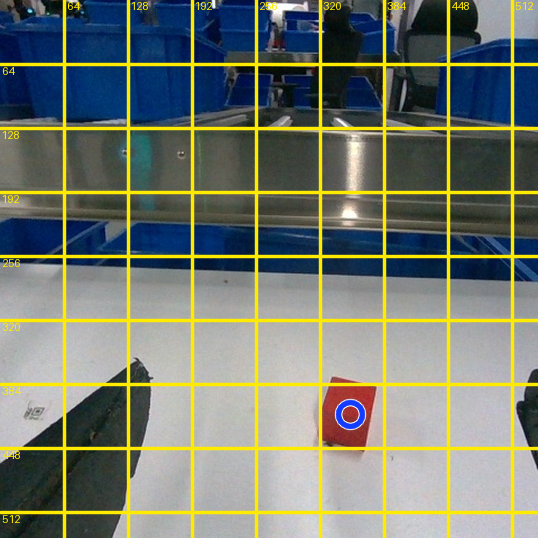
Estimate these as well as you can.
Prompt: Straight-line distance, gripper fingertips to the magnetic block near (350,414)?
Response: 9.2 inches

